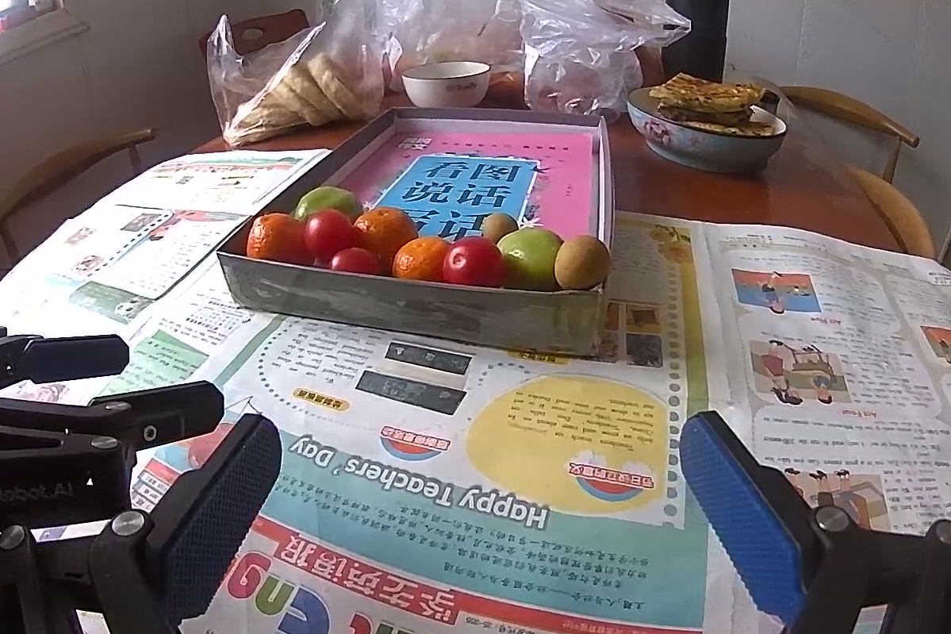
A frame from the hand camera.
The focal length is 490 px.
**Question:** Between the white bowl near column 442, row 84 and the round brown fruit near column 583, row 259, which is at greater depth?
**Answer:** white bowl

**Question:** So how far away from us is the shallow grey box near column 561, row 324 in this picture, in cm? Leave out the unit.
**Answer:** 23.1

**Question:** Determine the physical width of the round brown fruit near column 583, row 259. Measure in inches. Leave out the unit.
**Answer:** 1.0

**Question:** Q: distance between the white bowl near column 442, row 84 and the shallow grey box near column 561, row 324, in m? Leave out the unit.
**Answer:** 0.414

